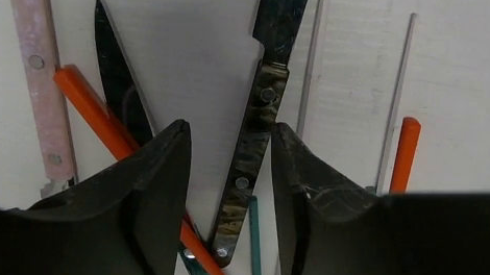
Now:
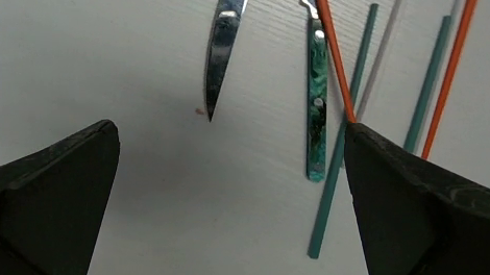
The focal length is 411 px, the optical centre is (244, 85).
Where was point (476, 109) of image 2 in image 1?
hidden
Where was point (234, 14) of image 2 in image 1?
hidden
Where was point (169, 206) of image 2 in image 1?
out of view
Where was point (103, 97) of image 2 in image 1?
out of view
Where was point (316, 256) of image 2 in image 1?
out of view
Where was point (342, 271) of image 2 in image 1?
out of view
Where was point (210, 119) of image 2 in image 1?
out of view
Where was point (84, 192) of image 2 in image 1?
on the gripper
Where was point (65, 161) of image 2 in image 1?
on the gripper
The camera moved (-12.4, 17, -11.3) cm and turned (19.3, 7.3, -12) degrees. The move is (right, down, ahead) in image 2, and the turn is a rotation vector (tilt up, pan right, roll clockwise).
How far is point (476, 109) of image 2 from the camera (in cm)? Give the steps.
Match in image 1: hidden, so can't triangulate
Depth by eye ≈ 29.6 cm
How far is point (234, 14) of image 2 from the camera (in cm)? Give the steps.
Match in image 1: hidden, so can't triangulate
Depth by eye ≈ 27.3 cm
